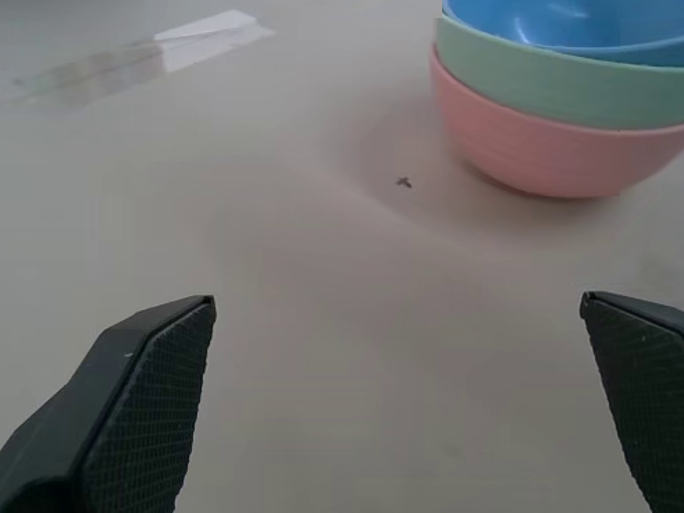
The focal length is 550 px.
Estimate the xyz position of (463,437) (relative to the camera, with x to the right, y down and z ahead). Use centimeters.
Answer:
(3.7, 5.5, 16.5)

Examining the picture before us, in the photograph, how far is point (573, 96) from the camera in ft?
0.67

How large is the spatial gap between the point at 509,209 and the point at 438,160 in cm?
4.9

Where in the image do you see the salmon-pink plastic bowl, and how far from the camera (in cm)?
[555,150], 22.2 cm

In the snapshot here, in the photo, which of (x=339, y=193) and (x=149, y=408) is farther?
(x=339, y=193)

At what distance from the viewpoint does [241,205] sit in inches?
10.09

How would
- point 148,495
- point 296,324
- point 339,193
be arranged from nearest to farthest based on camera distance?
point 148,495 < point 296,324 < point 339,193

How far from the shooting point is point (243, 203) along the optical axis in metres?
0.26

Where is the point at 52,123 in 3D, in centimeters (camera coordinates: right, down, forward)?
(-16.5, -7.6, 31.3)

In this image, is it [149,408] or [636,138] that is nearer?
[149,408]

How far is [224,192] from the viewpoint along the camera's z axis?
263 millimetres

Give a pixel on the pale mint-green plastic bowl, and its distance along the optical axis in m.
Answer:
(576,81), 0.200 m

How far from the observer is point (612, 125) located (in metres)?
0.21

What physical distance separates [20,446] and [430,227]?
0.20 metres

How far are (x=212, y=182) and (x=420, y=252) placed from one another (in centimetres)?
10.9

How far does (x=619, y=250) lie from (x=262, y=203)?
161 mm

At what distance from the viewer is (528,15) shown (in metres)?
0.29

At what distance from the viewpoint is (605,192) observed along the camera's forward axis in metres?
0.24

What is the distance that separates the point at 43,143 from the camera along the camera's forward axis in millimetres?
297
